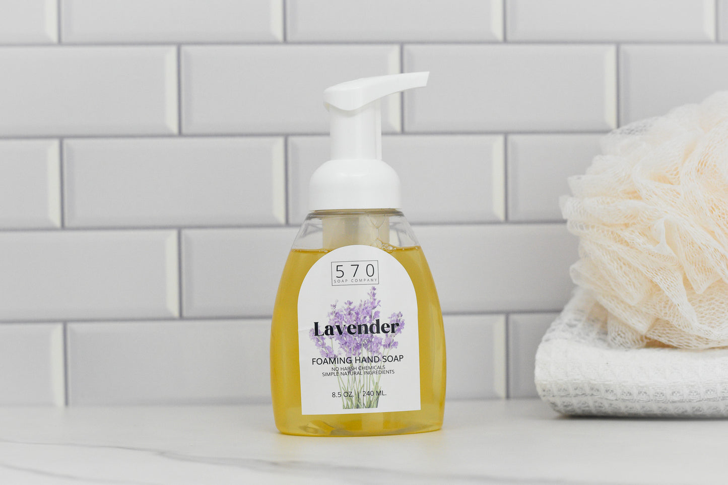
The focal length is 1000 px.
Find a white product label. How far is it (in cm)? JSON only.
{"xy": [358, 334], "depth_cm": 45.5}
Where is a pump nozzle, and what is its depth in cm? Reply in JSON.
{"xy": [359, 146], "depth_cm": 46.6}
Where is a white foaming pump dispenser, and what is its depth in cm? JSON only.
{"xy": [358, 290], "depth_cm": 45.5}
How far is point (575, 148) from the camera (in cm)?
58.1
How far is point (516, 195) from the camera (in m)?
0.58
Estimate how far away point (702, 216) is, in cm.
48.2
